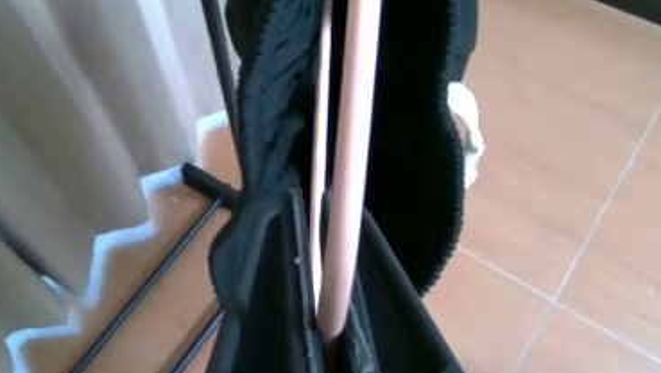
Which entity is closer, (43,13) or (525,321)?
(43,13)

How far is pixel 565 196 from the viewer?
1314 mm

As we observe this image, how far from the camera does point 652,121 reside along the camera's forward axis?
1.424 metres

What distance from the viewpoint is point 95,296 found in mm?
1168

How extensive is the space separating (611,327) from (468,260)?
0.290 meters

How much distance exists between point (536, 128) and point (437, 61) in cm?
126.8

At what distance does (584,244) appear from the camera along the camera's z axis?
1.254 m

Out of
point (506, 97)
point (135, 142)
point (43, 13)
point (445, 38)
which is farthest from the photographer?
point (506, 97)

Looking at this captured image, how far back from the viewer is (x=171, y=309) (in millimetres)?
1155

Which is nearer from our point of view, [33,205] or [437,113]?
[437,113]

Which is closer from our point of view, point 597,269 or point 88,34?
point 88,34

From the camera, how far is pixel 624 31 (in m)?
1.572

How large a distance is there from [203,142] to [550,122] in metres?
0.805

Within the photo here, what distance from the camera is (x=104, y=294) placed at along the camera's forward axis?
46.12 inches

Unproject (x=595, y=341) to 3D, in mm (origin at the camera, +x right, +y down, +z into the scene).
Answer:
(497, 295, 1143)

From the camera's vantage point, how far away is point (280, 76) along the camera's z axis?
0.197m

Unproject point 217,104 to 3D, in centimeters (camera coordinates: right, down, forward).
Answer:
(-26.6, -18.8, 135.8)

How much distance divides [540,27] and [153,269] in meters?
1.132

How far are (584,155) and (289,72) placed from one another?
130.7 cm

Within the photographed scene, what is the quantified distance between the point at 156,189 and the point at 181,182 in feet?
0.194

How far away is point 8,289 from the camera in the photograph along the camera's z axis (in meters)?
0.940

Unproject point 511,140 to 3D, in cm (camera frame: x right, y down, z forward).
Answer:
(40.2, -10.0, 139.1)

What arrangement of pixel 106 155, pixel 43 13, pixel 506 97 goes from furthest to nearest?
pixel 506 97 > pixel 106 155 > pixel 43 13
